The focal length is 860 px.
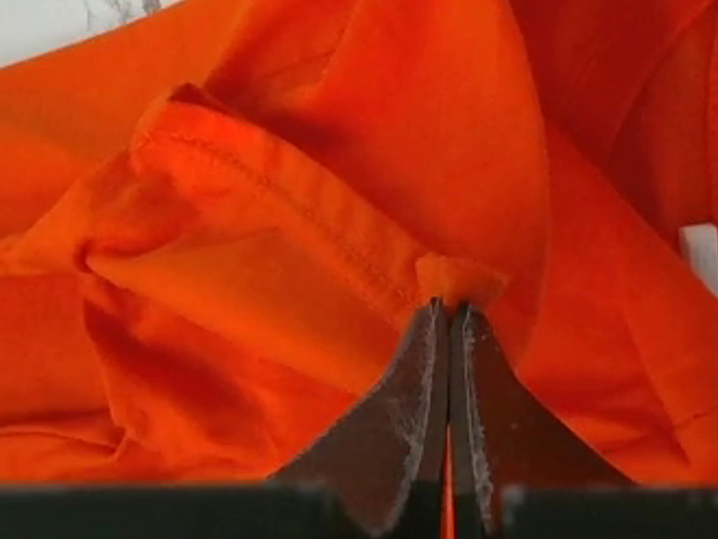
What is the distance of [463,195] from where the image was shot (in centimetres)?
22.0

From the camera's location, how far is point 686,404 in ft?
0.683

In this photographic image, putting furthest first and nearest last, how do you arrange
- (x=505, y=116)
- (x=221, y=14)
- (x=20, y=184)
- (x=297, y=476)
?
(x=20, y=184)
(x=221, y=14)
(x=505, y=116)
(x=297, y=476)

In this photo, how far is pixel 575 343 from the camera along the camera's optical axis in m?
0.231

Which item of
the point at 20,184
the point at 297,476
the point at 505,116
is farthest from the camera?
the point at 20,184

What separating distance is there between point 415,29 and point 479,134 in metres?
0.035

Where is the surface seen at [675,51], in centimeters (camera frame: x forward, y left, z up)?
(22.1, -8.6, 6.0)

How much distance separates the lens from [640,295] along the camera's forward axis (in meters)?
0.218

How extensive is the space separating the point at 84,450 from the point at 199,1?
15.7 centimetres

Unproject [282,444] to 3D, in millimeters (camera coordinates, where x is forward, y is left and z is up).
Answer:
(273, 23, -54)

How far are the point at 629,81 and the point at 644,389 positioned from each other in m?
0.084

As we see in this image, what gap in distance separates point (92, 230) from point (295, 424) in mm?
86

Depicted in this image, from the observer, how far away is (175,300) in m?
0.258

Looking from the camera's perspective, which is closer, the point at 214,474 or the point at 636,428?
the point at 636,428

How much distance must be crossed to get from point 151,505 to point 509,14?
0.631 ft

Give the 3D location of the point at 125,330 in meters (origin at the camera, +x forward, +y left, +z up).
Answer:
(0.296, 0.076, -0.020)

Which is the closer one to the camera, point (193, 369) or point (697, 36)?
point (697, 36)

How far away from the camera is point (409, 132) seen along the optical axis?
0.754 feet

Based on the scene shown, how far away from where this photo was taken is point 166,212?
26.4 cm

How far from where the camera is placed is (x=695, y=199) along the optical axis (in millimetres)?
221

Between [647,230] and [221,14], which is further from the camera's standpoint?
[221,14]

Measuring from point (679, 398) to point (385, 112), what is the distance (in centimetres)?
10.8

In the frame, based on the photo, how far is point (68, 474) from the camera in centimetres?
31.0
